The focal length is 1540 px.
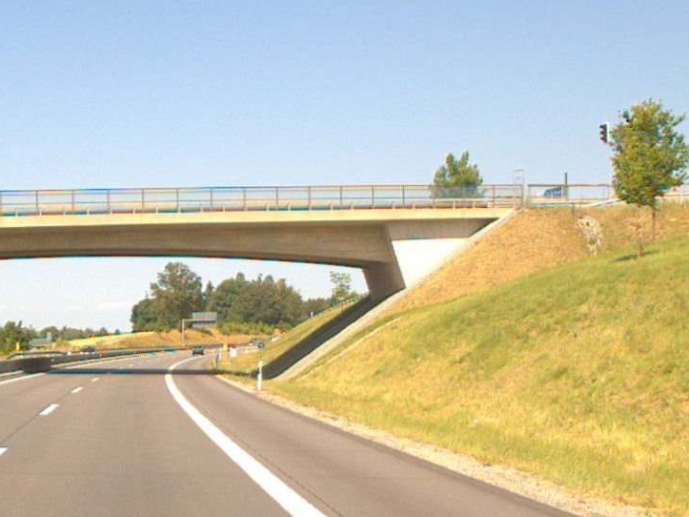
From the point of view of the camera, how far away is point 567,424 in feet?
102

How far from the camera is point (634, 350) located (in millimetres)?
34942

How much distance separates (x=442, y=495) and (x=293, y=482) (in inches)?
76.5

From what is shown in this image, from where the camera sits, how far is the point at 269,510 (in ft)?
47.8

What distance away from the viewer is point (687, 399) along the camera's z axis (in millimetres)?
28229

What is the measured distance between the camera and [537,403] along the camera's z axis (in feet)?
116

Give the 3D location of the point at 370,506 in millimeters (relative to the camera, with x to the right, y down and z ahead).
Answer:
(250, 2346, 15400)

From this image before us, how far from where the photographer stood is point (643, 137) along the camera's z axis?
184ft

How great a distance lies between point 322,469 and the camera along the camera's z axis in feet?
64.4

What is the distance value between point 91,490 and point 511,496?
14.7 ft

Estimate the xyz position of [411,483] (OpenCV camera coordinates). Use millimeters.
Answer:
(759, 2483, 17975)

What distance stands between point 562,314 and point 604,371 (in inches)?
413

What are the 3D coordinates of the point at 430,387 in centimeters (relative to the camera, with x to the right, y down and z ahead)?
(258, 379, 4783)

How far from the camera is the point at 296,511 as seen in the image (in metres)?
14.4

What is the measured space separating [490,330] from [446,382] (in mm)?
4863

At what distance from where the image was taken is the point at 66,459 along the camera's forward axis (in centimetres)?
2050
